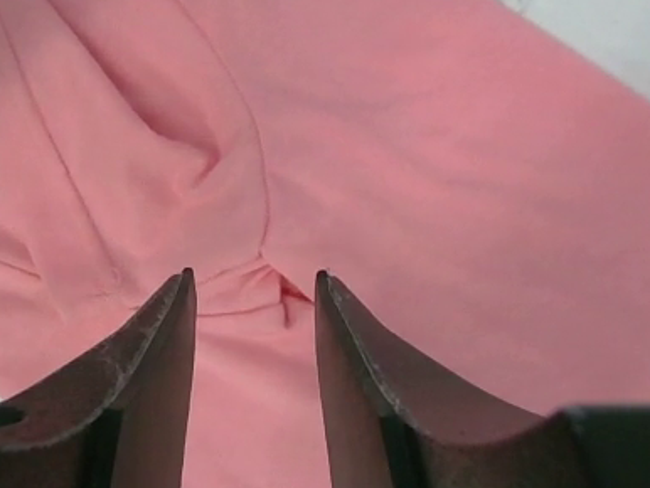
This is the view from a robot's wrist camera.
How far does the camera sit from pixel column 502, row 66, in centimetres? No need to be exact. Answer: 24 cm or so.
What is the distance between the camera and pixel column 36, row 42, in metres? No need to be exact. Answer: The depth is 0.22 m.
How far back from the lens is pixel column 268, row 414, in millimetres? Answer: Around 240 mm.
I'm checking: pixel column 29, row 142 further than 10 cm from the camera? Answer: Yes.
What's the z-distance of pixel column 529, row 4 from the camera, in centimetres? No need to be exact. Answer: 24 cm from the camera.
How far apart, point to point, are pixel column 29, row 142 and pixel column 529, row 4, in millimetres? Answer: My estimate is 188 mm.
